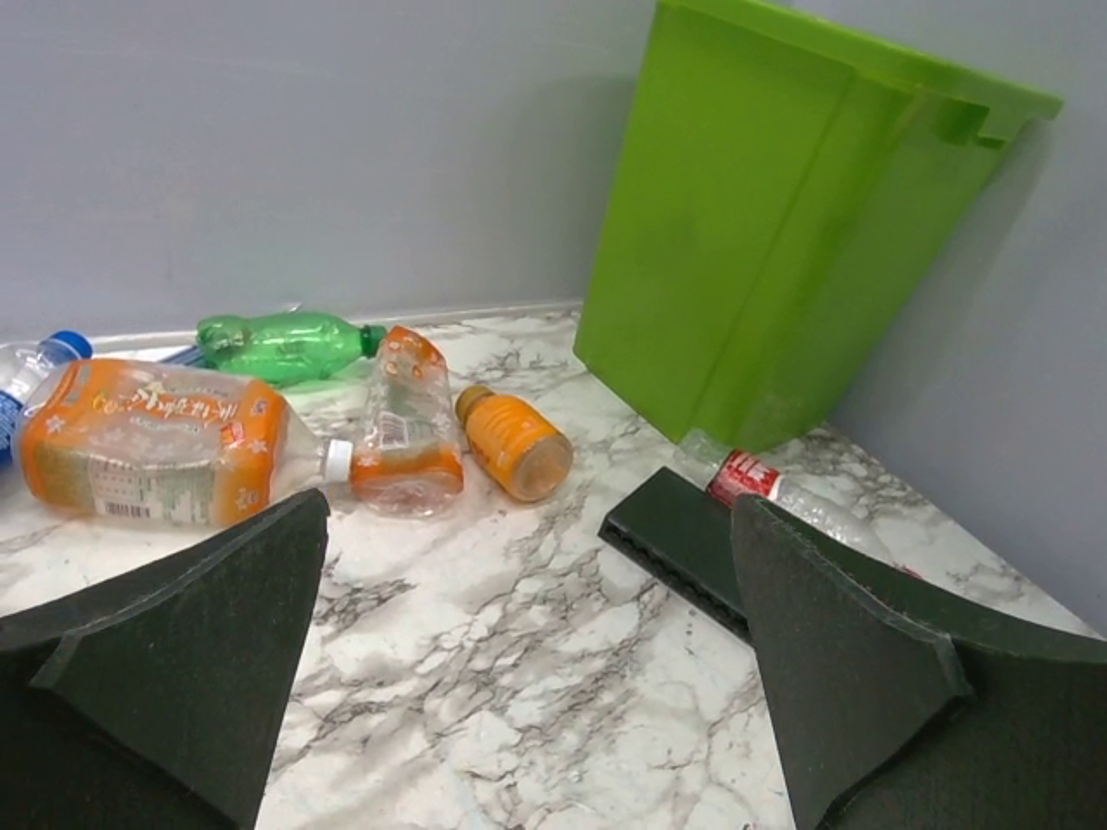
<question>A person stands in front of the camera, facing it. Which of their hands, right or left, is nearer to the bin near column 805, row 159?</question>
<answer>left</answer>
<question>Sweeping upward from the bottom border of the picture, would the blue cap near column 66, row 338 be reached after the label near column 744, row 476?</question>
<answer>yes</answer>
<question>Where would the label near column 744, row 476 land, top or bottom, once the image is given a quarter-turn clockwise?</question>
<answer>bottom</answer>
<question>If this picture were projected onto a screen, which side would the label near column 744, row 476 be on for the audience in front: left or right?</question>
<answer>right</answer>
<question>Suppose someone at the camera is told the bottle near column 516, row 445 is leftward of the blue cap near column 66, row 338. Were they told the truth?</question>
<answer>no</answer>
